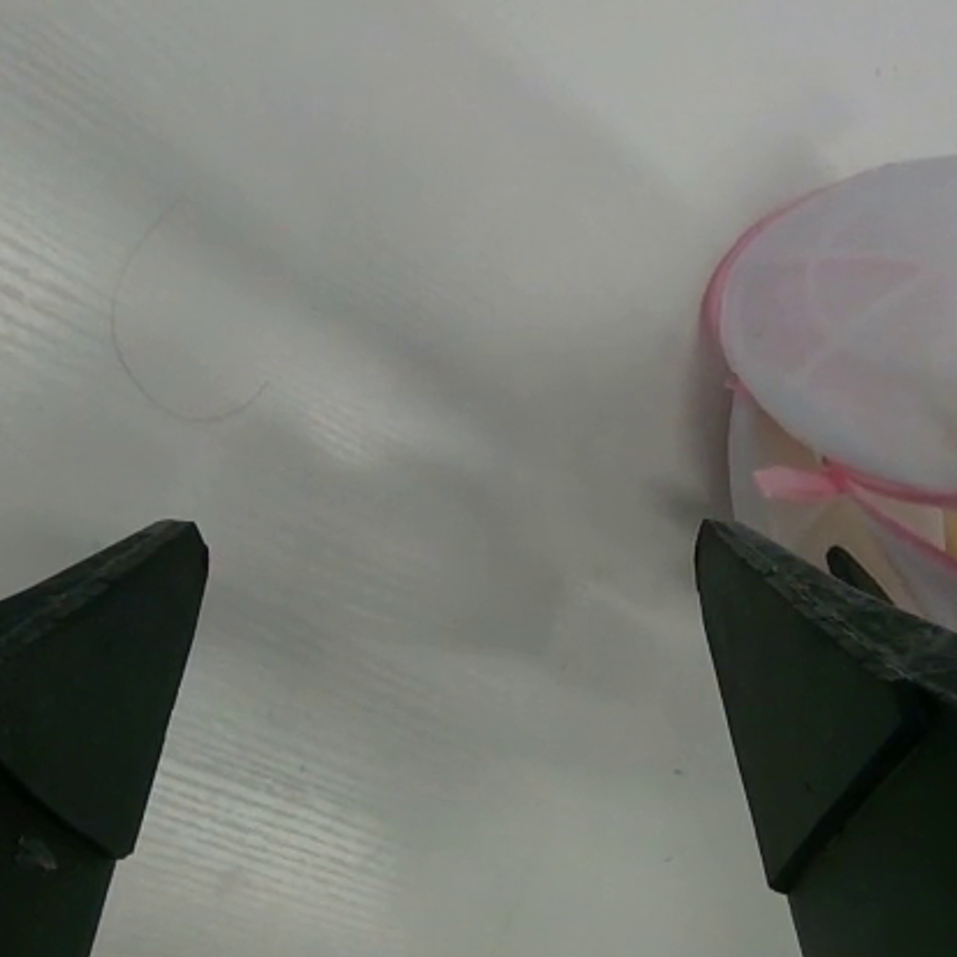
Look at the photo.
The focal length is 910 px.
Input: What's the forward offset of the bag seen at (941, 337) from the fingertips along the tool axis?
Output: Approx. 0.127 m.
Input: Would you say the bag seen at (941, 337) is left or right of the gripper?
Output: right
